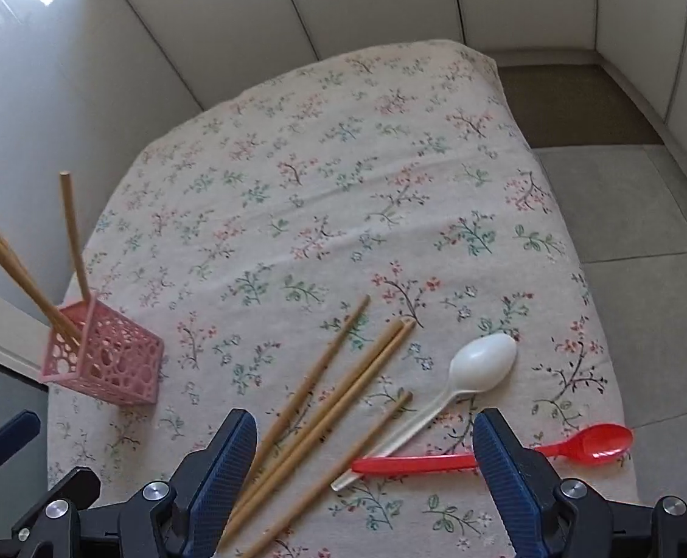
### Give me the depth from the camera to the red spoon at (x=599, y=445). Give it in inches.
7.0 inches.

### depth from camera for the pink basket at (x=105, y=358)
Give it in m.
0.268 meters.

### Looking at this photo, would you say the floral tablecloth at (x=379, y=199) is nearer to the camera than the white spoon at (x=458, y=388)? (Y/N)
N.

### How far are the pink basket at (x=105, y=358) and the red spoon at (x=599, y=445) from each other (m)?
0.380 meters.

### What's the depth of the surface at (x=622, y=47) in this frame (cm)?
62.3 centimeters.

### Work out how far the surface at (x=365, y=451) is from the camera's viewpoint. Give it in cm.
23.8 centimeters.

